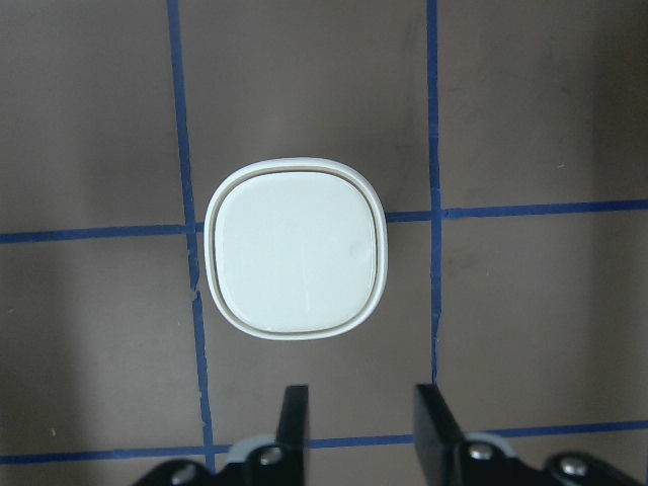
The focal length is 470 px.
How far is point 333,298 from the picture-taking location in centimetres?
33.7

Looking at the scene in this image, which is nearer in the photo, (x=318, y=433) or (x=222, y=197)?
(x=222, y=197)

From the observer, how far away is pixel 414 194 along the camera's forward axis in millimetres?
462

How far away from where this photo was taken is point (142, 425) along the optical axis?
1.626 feet

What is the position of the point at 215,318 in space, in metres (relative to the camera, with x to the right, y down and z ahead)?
(-0.117, 0.080, 0.478)

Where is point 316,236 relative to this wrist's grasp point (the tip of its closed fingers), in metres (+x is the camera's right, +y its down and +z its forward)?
(-0.021, -0.062, 0.170)

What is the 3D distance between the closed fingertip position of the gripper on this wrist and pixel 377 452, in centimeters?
38.5

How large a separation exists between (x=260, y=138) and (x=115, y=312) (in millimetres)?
229

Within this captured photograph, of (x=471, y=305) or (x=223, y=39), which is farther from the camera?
(x=471, y=305)

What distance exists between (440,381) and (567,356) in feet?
0.446

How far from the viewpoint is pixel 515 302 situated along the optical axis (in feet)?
1.581

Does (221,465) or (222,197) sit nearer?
(222,197)

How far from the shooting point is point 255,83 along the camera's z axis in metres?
0.441

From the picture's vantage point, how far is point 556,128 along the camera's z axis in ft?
1.491

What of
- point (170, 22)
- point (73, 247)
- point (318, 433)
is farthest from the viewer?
point (318, 433)

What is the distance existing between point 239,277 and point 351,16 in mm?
269

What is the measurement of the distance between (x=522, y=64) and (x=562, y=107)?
5.7 cm

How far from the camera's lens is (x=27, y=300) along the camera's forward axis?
1.541 ft

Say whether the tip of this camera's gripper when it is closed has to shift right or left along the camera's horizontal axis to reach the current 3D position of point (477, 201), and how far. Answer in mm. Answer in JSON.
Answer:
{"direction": "right", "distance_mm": 135}

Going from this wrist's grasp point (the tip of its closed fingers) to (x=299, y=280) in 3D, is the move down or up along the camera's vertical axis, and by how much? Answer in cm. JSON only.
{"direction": "up", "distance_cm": 3.1}

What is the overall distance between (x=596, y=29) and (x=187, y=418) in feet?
1.848

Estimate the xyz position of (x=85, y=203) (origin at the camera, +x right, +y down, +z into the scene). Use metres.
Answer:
(-0.238, -0.036, 0.454)

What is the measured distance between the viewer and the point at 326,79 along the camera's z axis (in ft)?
1.449

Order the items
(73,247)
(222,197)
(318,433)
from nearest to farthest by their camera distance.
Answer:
(222,197), (73,247), (318,433)

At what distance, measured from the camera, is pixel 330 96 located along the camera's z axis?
1.458ft

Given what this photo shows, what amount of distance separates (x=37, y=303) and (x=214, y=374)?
191mm

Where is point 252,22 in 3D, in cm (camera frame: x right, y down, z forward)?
(-7.2, -20.1, 43.3)
